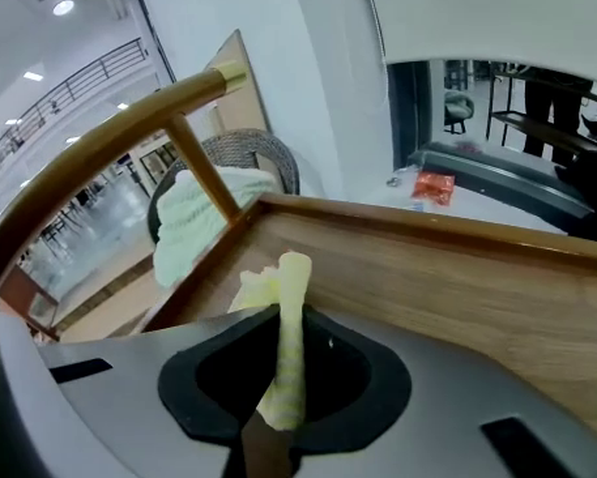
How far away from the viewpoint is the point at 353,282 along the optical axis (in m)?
0.119

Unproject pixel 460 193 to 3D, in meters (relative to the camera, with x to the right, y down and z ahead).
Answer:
(0.470, -0.115, 0.471)

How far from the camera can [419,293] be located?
0.101 metres

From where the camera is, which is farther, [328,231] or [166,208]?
[166,208]

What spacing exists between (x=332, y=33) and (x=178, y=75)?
7.236ft

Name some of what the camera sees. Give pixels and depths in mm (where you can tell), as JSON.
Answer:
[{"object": "shelf", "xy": [490, 284]}, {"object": "partly hidden cloth", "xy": [284, 376], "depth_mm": 97}]

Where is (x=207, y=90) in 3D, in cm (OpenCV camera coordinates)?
(-7.4, -11.8, 12.2)

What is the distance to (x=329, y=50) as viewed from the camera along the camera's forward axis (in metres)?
0.298

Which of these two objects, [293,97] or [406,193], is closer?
[293,97]

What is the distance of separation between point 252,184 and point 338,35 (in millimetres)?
441

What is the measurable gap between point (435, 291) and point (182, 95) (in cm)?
21.2

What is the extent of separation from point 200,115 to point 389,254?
1.531 metres

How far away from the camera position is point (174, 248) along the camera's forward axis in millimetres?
472

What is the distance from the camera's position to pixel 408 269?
11.1cm

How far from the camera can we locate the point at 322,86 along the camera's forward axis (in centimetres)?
34.0

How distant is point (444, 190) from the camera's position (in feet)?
1.601

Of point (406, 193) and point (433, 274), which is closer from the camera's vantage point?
point (433, 274)

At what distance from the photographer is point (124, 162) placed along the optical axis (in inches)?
50.69
